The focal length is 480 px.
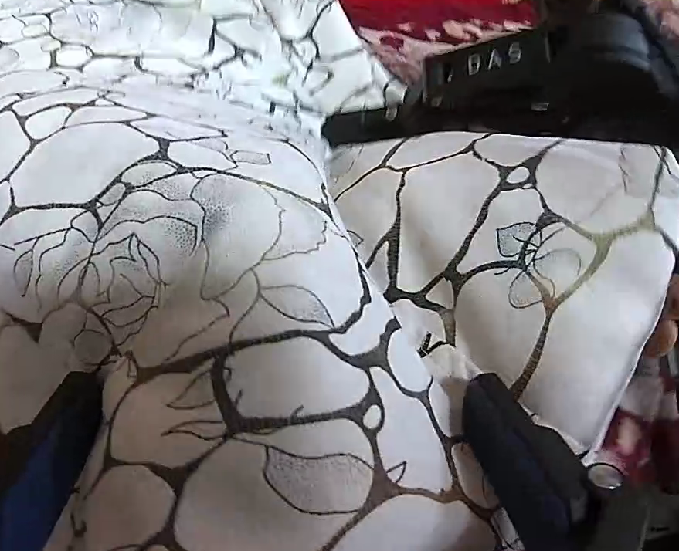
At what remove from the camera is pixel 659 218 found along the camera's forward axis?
10.8cm

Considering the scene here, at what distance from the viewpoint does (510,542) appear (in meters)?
0.089

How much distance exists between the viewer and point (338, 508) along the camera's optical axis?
0.077m

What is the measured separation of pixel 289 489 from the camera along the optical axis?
0.076 m

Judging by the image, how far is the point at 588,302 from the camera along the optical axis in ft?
0.348

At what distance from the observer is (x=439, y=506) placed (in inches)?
3.39

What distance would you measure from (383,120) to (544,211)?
0.086 metres

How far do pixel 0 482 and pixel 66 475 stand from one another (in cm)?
1.7

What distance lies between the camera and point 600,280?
107 millimetres

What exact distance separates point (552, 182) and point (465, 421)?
0.234 ft

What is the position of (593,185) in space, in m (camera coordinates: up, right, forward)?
(0.024, 0.073, 0.119)

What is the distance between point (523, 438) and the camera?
84 mm

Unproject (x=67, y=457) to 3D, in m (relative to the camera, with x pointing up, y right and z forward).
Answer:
(-0.037, -0.052, 0.077)

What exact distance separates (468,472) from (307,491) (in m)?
0.038

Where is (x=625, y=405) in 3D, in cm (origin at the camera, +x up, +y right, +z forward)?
(-6.2, 13.6, 18.8)

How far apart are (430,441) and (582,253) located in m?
0.062

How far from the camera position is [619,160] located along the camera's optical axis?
0.395 feet
